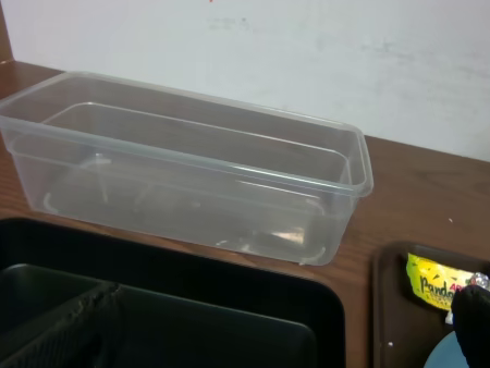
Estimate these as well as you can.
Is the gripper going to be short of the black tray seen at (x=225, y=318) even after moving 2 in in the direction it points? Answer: yes
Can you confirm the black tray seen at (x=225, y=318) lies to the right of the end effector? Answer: no
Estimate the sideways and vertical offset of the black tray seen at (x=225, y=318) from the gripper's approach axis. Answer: 1.9 in left and 5.5 in down
